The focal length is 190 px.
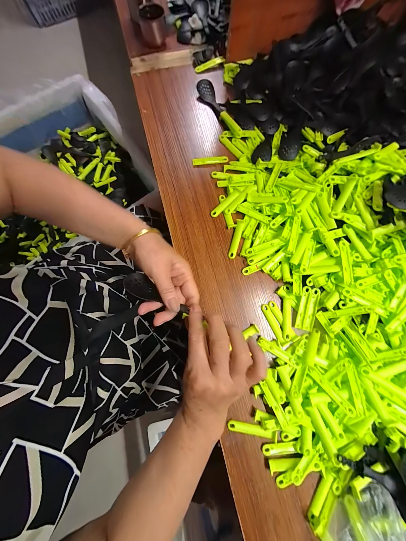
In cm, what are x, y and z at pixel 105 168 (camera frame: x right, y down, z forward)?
(-35.8, -37.4, 68.9)

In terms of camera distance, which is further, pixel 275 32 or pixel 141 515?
pixel 275 32

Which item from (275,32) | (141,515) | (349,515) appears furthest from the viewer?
(275,32)

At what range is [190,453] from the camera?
0.238 metres

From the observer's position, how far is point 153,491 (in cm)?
23.0

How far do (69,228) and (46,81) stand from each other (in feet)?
2.894

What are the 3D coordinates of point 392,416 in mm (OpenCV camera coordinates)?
(279, 216, 278)

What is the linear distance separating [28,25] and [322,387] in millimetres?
3036

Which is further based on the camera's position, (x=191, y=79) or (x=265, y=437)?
(x=191, y=79)

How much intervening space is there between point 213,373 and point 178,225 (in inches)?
10.49

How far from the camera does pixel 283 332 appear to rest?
33.1 centimetres

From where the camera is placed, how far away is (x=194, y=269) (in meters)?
0.355

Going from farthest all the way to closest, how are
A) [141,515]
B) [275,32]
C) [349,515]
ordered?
[275,32] → [349,515] → [141,515]

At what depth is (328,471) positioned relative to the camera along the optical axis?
28.6 cm

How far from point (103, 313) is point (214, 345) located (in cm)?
25.1

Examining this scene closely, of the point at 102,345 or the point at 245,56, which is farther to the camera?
the point at 245,56

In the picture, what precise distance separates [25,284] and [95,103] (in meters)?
0.789

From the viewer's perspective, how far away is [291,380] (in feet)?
1.009

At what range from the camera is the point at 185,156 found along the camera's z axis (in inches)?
16.01

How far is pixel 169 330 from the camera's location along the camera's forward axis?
469 millimetres

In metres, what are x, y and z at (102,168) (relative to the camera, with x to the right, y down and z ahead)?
(-0.366, -0.370, 0.684)

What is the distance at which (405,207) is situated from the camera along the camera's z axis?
0.287 m

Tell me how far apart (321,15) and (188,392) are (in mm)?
790
